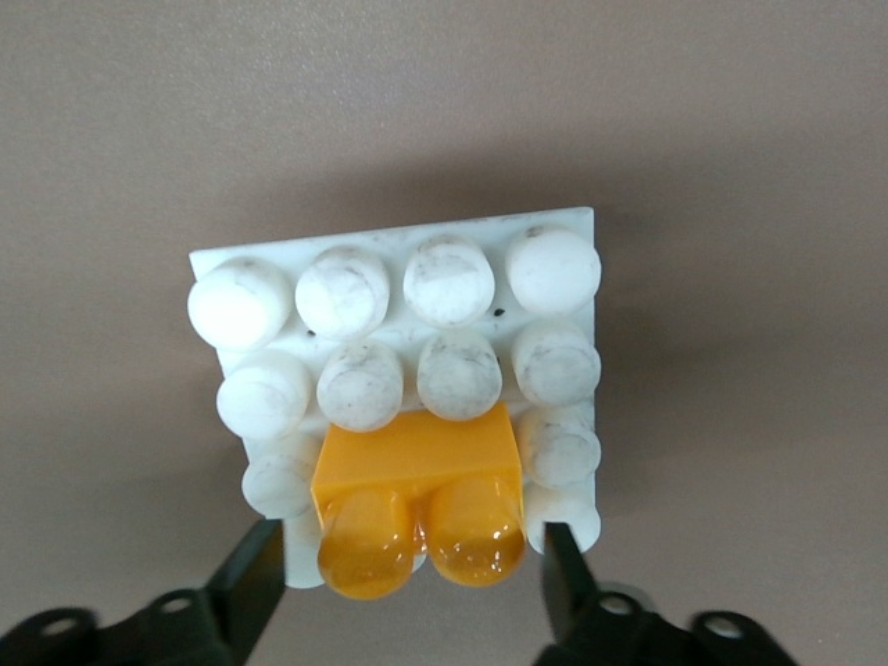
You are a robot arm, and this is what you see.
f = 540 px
how much do we shift the wrist sideways to center the fingers on the yellow block
Use mm. Tell me briefly.
Something like 3 mm right.

To center the gripper's aim on the yellow block, which vertical direction in the camera picture? Tell me briefly.
Looks like up.

